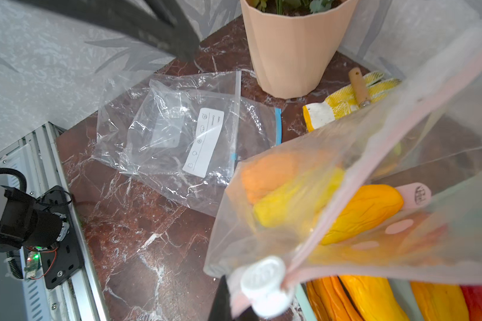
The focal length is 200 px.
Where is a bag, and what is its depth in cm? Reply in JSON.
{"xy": [147, 138], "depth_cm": 47.8}
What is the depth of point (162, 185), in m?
0.424
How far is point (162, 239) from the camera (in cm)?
37.9
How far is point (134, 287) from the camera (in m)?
0.354
